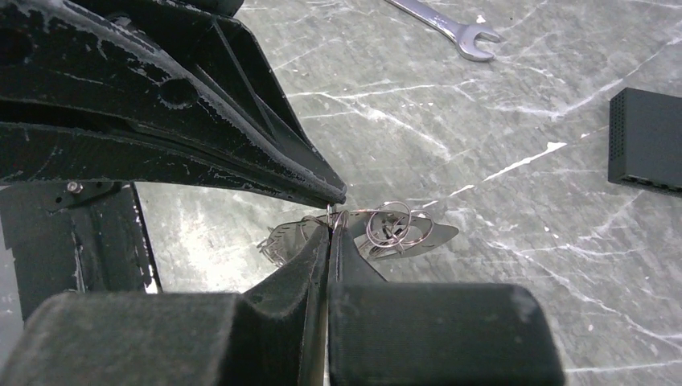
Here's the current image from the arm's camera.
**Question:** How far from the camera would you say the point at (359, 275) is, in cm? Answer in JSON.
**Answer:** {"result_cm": 8.9}

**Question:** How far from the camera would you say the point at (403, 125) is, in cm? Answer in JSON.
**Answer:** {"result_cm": 37.6}

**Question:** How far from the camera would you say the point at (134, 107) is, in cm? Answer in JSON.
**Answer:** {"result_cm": 8.2}

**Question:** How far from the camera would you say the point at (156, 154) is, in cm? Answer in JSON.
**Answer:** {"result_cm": 9.6}

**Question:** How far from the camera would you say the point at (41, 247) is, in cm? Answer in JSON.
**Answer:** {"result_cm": 33.3}

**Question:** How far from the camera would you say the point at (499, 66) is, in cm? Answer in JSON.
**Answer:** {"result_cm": 39.8}

